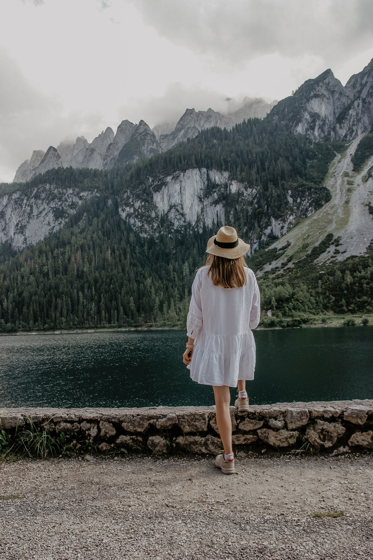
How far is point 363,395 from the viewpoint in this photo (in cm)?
2267

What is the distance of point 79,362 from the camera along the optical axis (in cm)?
4334

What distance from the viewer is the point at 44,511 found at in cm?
294

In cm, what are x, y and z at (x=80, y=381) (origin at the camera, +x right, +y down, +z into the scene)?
(-1193, 1135, 3322)

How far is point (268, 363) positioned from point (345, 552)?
34820 mm

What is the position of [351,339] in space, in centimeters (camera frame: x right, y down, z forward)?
(2679, 960, 4803)

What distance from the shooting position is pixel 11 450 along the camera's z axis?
437 cm

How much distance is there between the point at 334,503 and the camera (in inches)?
111

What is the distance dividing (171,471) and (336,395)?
24.3 m

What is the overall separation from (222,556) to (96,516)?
50.7 inches

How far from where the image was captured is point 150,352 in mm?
48438

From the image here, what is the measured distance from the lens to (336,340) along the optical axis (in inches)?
1863

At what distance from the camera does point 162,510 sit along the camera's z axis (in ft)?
9.34

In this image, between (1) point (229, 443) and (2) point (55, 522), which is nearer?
(2) point (55, 522)

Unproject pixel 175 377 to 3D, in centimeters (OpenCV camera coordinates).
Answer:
(-114, 1048, 3180)

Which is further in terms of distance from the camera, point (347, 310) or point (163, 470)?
point (347, 310)

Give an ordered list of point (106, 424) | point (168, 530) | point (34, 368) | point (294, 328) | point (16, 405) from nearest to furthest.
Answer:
point (168, 530)
point (106, 424)
point (16, 405)
point (34, 368)
point (294, 328)

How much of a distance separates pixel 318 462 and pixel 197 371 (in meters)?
1.94

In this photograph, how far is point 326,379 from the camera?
27781mm

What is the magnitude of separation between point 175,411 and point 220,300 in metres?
2.06

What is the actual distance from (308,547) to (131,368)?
37.7 m

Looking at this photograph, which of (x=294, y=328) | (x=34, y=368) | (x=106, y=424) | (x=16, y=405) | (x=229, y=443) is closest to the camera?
(x=229, y=443)

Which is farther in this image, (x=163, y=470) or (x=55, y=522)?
(x=163, y=470)
